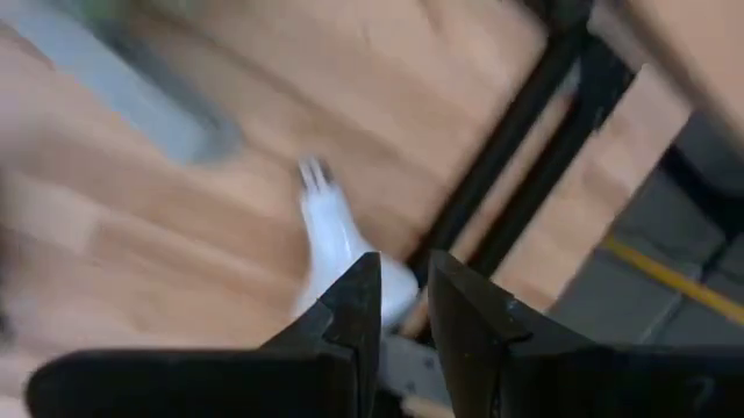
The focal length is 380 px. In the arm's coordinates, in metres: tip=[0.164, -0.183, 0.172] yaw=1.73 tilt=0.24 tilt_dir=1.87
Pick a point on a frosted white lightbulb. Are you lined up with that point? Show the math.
Frosted white lightbulb: pixel (340, 244)
Spot straight below the gripper: (327, 152)
Gap right in the image ≈ 0.002 m
Gap up in the image ≈ -0.061 m
Image right, in the arm's axes = (cos(yaw), sin(yaw)) = (cos(1.73), sin(1.73)) = (-0.159, 0.987)
Image up, in the arm's axes = (-sin(yaw), cos(yaw)) = (-0.987, -0.159)
Move = gap right × image right + gap up × image up = 0.002 × (-0.159, 0.987) + (-0.061) × (-0.987, -0.159) = (0.060, 0.012) m
New position = tip + move = (0.164, -0.183) + (0.060, 0.012) = (0.224, -0.171) m
Length of the move = √(0.060² + 0.012²) = 0.061 m
Lined up (within 0.02 m)? 0.061 ≥ 0.02, so no
